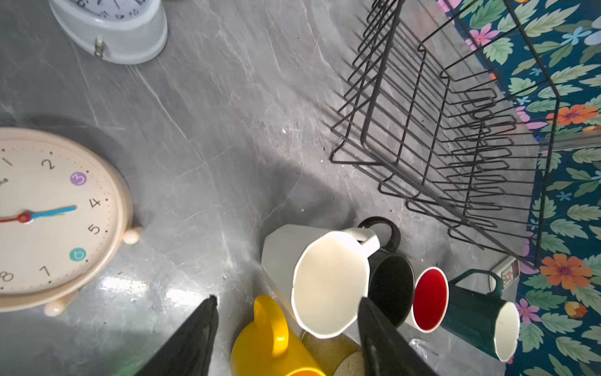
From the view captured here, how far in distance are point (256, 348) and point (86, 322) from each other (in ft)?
0.530

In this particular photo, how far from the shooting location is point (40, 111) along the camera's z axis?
0.600 feet

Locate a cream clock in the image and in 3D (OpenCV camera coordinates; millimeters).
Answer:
(55, 215), at (-183, 18, 165)

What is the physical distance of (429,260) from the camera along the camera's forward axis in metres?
0.422

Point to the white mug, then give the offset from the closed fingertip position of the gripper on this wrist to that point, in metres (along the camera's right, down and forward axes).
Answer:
(328, 283), offset (0.043, 0.042, 0.130)

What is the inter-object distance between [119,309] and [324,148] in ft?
0.969

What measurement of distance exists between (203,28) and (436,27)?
46.5 cm

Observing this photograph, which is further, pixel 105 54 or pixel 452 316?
pixel 452 316

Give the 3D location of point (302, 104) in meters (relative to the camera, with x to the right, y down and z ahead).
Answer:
(0.020, -0.113, 0.294)

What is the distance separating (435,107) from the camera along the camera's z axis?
42.7 centimetres

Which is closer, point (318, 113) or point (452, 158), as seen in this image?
point (318, 113)

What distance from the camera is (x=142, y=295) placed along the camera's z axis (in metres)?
0.215

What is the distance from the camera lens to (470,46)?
517 mm

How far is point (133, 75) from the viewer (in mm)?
211

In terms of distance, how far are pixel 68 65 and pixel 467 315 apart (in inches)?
23.20

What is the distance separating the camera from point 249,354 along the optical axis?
0.213 m

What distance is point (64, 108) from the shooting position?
0.189 meters

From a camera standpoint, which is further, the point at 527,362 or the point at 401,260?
the point at 527,362

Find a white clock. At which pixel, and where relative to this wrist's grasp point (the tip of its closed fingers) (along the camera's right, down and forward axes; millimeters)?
[110, 29], offset (-141, -172, 73)

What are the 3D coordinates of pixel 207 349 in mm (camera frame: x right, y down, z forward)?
(-25, 46, 65)
